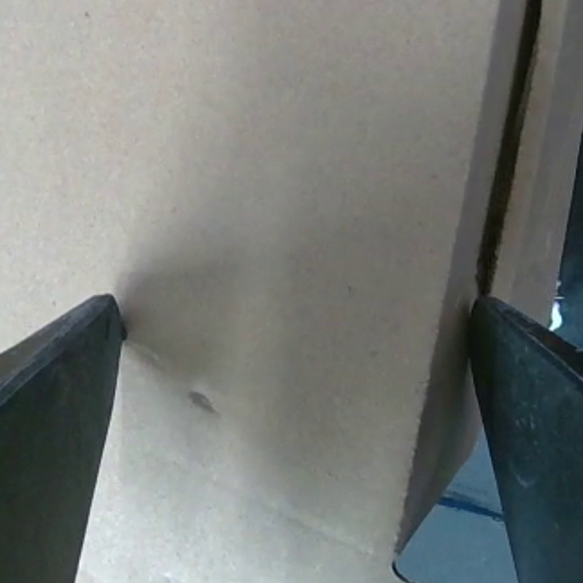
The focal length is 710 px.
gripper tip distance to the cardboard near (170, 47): 60 millimetres
